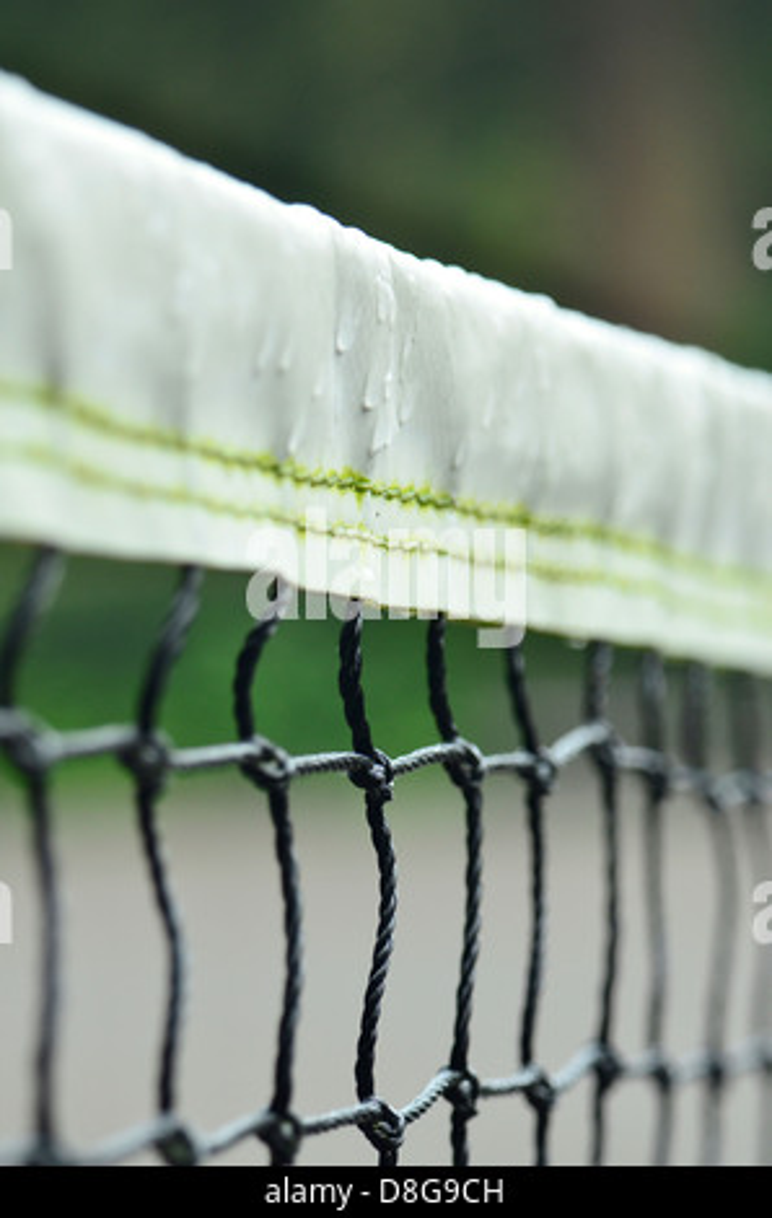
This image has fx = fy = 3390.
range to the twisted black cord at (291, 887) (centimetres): 44.1
